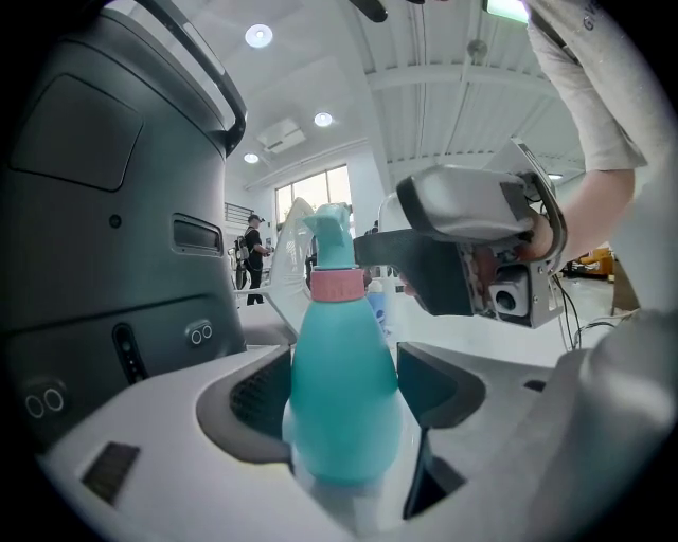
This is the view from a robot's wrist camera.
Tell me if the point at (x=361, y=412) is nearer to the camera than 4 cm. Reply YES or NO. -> NO
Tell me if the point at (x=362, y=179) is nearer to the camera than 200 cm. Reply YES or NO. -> NO
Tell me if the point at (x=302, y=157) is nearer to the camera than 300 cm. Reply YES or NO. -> NO
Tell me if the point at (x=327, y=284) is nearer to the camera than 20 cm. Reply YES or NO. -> YES
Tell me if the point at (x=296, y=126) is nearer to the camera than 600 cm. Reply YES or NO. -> YES
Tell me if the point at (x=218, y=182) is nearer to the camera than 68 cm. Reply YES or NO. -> YES
